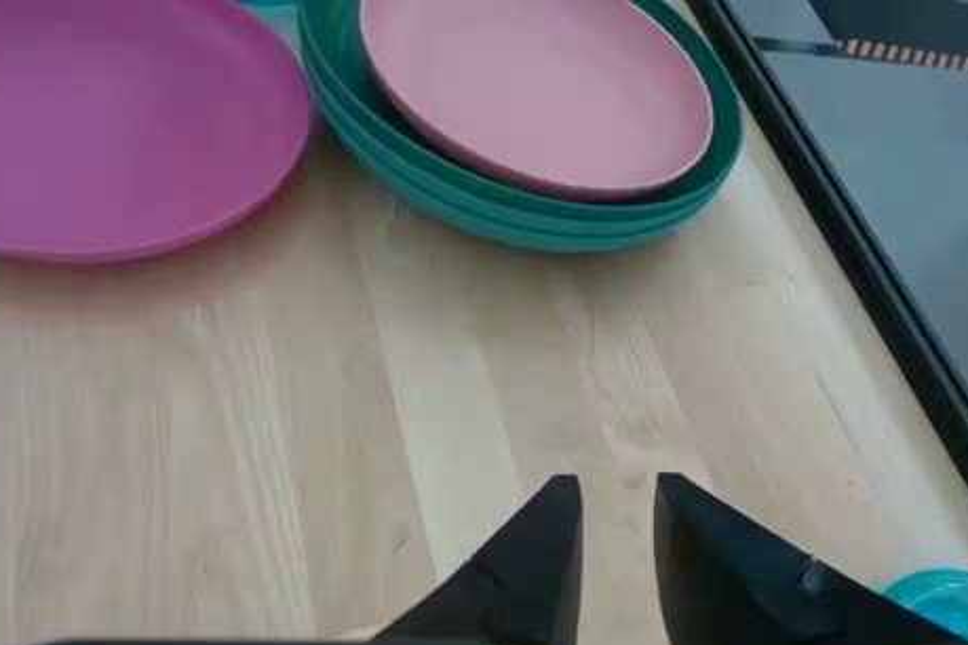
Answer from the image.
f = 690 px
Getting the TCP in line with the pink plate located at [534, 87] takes 1.9 centimeters to the left and 7.7 centimeters up.
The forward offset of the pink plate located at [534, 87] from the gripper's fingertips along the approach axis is 33.4 centimeters.
